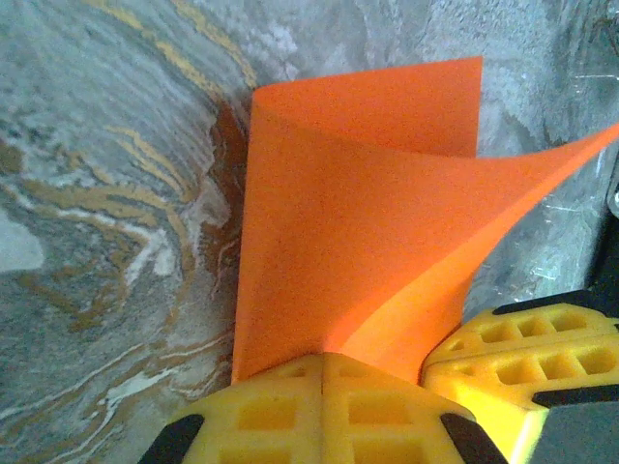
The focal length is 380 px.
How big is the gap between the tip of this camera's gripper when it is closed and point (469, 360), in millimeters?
63

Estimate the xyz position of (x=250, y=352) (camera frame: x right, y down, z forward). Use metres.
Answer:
(-0.013, 0.025, 0.078)

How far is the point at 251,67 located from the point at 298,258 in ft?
0.121

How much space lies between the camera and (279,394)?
71mm

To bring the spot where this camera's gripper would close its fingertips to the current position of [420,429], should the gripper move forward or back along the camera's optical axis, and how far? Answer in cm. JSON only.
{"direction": "back", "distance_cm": 3.5}

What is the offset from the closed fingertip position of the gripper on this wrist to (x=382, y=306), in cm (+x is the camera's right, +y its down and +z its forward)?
(1.7, -1.5, 0.9)

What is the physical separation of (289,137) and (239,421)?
5.0cm

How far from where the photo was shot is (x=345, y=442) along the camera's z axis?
0.182ft

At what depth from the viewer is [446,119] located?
10.4 cm

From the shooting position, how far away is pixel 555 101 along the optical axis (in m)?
0.161

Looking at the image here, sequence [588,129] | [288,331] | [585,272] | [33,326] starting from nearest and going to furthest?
[33,326], [288,331], [588,129], [585,272]

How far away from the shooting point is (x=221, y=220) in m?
0.067

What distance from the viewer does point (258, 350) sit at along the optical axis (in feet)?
0.259

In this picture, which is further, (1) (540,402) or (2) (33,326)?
(1) (540,402)

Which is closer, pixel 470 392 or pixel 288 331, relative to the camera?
pixel 288 331

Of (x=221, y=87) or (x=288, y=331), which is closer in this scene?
(x=221, y=87)

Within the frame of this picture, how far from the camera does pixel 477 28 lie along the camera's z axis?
10.6cm

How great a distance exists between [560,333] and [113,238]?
138 millimetres

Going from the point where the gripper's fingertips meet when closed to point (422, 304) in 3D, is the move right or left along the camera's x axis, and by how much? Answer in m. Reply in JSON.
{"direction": "right", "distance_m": 0.033}

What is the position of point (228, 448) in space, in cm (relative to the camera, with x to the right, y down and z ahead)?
(-1.3, 3.2, 5.7)

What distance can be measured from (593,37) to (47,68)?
215 millimetres

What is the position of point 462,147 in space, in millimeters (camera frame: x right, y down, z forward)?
(45, -26, 115)

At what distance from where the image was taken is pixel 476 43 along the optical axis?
0.108 metres

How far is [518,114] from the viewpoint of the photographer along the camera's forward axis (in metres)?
0.139

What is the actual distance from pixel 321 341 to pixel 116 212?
0.054m

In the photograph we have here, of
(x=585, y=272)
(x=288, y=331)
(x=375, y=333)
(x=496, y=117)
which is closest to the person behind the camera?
(x=288, y=331)
